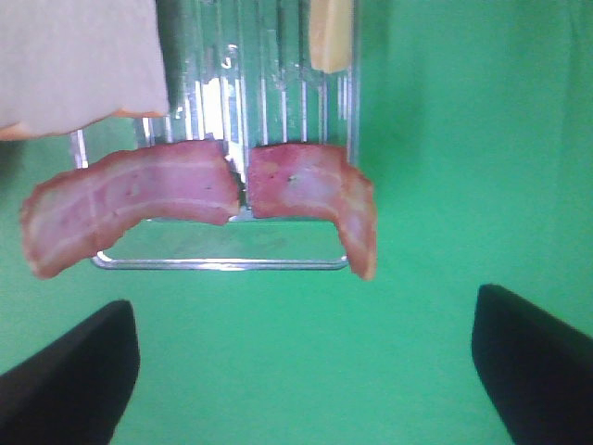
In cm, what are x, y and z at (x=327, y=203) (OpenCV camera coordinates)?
(1.8, -0.1, 26.2)

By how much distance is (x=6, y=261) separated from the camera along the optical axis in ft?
0.997

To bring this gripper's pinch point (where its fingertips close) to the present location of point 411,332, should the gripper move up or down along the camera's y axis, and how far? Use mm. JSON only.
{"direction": "down", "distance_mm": 47}

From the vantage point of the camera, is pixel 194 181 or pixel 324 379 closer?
pixel 194 181

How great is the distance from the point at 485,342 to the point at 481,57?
17.2cm

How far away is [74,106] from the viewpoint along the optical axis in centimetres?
19.0

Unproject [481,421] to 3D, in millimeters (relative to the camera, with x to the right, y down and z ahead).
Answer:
(119, 140, 303)

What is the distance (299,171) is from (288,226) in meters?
0.037

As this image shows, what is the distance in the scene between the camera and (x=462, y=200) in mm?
260

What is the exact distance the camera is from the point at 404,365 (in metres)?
0.296

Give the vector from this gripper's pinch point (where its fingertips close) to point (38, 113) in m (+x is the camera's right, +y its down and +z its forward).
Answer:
(-0.097, -0.066, 0.054)

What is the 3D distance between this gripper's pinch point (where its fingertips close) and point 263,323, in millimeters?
184

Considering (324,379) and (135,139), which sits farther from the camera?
(324,379)

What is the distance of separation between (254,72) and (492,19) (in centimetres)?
12.3

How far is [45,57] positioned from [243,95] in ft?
0.333

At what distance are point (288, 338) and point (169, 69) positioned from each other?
17.9 centimetres

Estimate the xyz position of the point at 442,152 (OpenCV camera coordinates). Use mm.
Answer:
(80, -29, 254)

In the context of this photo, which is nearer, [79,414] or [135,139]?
[79,414]

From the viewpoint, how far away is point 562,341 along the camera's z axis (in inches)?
3.50

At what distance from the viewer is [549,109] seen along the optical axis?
242mm

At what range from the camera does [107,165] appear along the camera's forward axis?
235 millimetres

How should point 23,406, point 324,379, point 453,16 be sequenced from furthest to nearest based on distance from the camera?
point 324,379 > point 453,16 > point 23,406

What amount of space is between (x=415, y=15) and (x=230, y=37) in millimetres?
96

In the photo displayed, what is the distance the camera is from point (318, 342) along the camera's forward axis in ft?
0.978

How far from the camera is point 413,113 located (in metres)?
0.249

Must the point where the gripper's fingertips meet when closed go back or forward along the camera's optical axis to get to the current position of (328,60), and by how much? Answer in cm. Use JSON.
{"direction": "forward", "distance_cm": 4.9}

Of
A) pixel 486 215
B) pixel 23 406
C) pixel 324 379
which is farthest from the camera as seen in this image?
pixel 324 379
